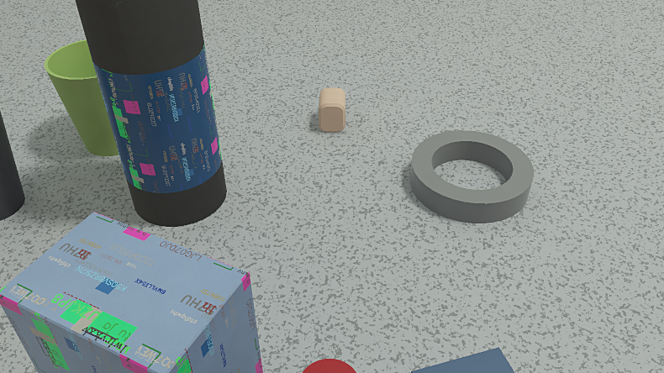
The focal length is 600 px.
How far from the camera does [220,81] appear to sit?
2.439 ft

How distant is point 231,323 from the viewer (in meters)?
0.277

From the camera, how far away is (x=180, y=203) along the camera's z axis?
525 mm

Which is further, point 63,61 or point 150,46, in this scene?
point 63,61

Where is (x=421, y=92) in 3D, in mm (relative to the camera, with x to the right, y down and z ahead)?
(107, -112, 718)

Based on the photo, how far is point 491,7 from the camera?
35.75 inches

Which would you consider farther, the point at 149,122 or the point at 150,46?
the point at 149,122

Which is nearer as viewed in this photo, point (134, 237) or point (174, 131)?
point (134, 237)

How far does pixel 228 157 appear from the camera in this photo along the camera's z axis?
2.037 ft

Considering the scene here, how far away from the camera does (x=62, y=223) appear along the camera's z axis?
1.790 ft

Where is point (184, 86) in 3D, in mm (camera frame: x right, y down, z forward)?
(-115, -77, 464)

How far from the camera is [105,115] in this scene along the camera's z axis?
0.586 meters

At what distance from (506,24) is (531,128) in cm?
26.6

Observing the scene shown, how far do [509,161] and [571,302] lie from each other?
156 millimetres

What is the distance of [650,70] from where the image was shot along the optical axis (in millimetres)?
756

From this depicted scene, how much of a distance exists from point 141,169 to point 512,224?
12.90 inches

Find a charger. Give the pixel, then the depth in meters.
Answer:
[332,110], 0.634 meters

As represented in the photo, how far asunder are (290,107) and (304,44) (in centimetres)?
16.4
